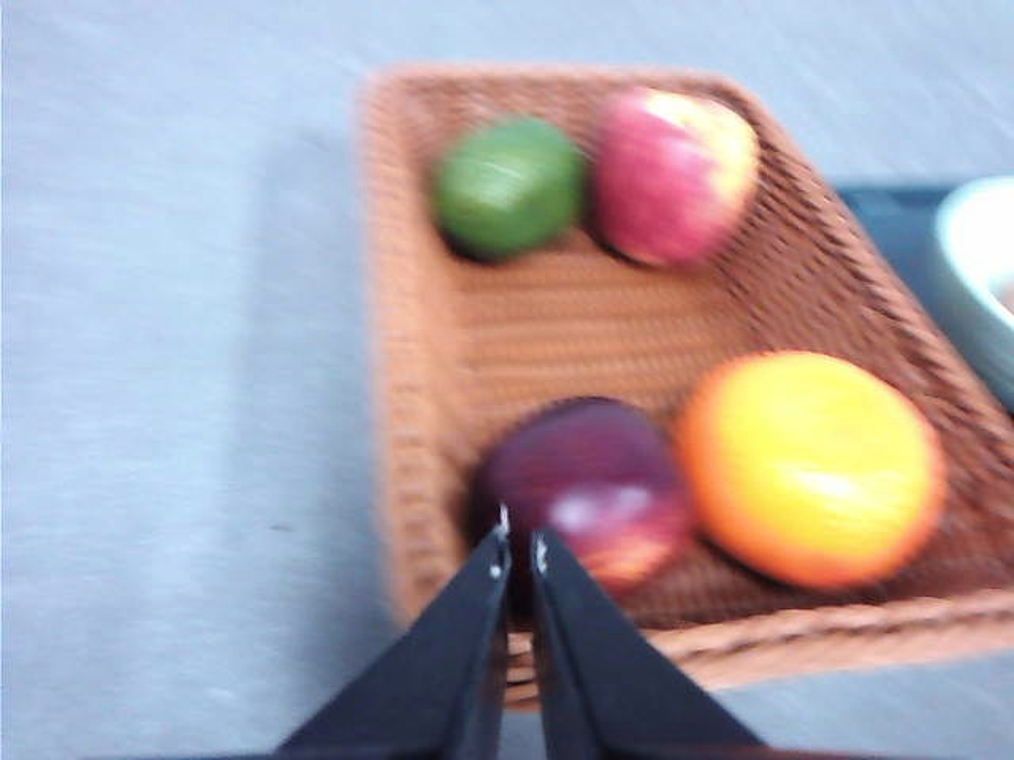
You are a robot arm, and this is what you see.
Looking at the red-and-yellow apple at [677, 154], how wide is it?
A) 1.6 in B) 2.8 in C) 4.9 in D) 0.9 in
B) 2.8 in
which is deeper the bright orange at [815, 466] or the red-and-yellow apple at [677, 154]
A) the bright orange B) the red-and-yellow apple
B) the red-and-yellow apple
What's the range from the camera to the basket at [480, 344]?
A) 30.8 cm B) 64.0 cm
A) 30.8 cm
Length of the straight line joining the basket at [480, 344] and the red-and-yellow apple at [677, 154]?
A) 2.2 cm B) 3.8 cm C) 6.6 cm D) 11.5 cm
D) 11.5 cm
